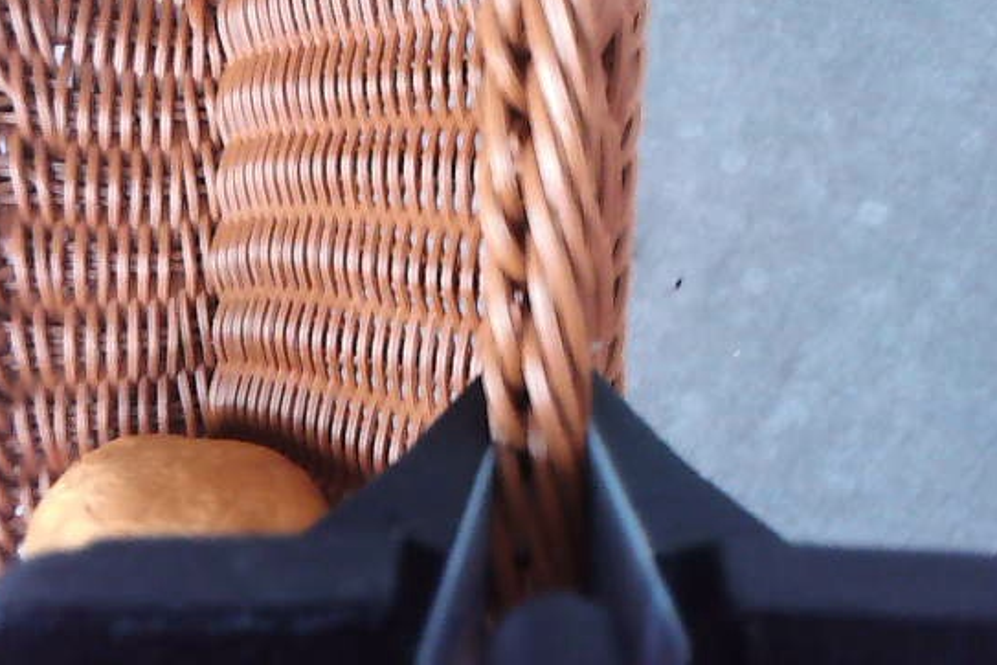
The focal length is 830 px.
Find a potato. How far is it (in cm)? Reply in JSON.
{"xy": [168, 491], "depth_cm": 19.4}
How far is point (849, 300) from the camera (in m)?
0.34
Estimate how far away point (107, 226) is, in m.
0.23
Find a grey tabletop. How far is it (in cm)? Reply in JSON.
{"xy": [865, 151], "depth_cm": 34.8}
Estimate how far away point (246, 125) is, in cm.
23.8
